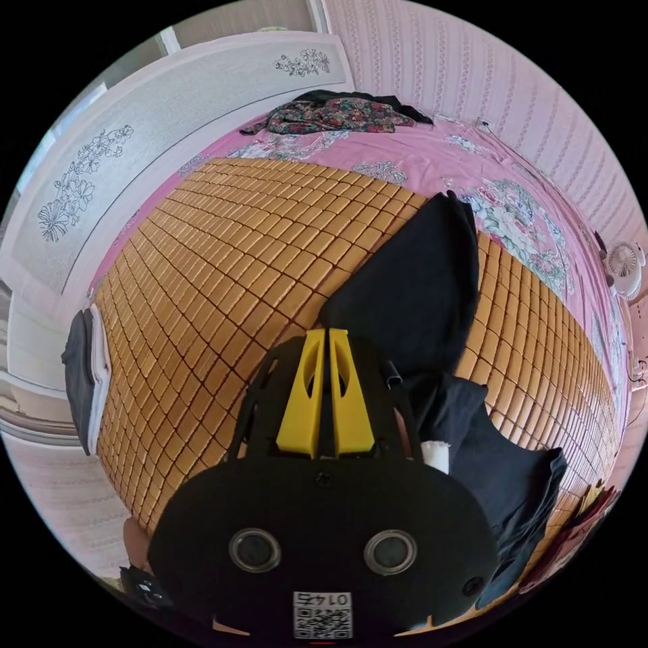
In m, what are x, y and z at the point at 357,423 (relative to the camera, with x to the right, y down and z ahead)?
(0.012, 0.034, 0.064)

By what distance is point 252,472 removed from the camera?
0.044 meters

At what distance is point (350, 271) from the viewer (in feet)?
0.700

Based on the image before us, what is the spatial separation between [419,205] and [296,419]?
321 millimetres

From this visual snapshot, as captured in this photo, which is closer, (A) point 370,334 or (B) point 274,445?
(B) point 274,445

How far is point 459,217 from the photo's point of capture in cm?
21.0

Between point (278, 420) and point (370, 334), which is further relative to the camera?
point (370, 334)

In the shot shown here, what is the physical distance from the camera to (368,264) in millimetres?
209

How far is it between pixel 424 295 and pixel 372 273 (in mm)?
64

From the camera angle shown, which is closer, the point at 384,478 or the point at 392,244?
the point at 384,478

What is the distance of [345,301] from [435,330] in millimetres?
102

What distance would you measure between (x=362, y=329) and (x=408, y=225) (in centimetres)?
16.3

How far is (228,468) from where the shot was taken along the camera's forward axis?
0.045 m

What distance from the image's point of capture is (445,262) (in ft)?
0.655

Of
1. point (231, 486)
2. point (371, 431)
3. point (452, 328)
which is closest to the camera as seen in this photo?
point (231, 486)

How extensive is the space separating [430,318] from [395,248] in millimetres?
96

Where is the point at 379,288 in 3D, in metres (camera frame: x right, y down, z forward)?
(0.059, -0.047, 0.199)

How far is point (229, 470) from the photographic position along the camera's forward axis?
0.044 meters

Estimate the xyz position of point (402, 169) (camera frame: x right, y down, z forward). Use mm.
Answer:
(148, -308, 263)

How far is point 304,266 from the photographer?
221 mm

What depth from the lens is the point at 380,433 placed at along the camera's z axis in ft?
0.198

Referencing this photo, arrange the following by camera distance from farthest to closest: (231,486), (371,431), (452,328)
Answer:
1. (452,328)
2. (371,431)
3. (231,486)
